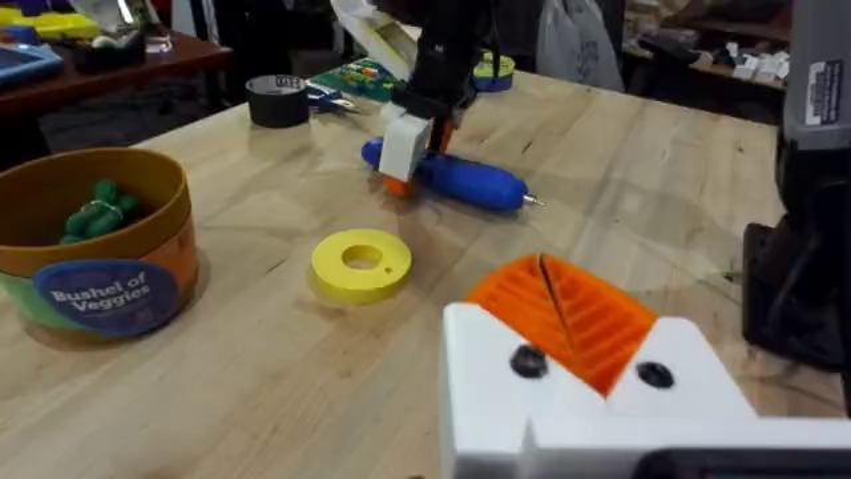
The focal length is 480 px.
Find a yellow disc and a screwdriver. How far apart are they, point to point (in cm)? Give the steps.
Yellow disc: pixel (362, 257), depth ≈ 44.9 cm
Screwdriver: pixel (476, 184), depth ≈ 52.0 cm
Difference in the image plane ≈ 13.8 cm
Depth difference = 52.0 − 44.9 = 7.1 cm
Total distance = √(difference in the image plane² + depth difference²) = √(13.8² + 7.1²) = 15.5 cm
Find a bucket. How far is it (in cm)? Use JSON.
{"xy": [104, 286], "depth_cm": 31.6}
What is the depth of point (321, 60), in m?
1.954
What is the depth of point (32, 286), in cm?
30.2
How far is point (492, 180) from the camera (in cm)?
51.3
